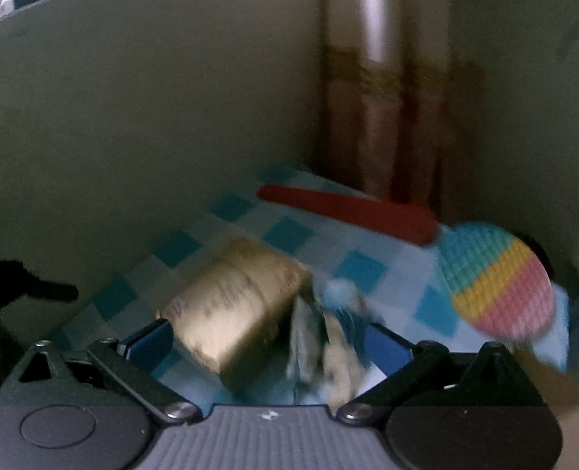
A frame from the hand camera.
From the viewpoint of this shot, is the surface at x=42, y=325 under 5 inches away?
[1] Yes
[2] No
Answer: 2
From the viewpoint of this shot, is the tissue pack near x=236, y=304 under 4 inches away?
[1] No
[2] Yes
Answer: 1
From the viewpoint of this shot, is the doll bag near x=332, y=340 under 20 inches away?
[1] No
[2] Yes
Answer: 2
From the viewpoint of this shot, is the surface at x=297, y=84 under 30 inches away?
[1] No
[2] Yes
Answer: 2
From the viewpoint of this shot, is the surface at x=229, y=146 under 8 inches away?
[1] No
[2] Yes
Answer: 1
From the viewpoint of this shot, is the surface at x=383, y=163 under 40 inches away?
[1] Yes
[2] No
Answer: 1
